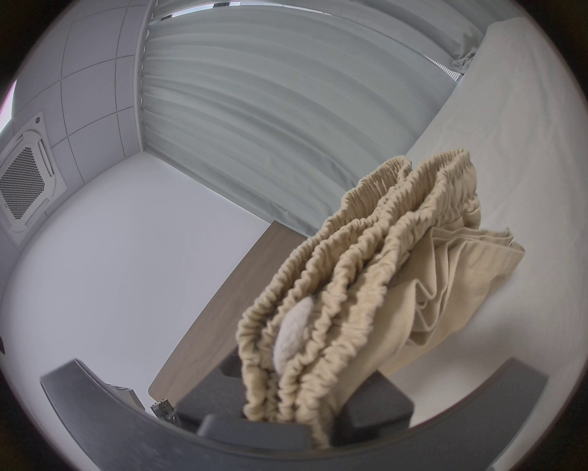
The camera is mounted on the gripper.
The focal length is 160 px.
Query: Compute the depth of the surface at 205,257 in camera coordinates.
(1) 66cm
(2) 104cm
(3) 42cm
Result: 2
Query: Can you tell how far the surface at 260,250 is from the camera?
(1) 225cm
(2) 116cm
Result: 2
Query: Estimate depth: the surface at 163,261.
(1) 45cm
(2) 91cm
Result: 2
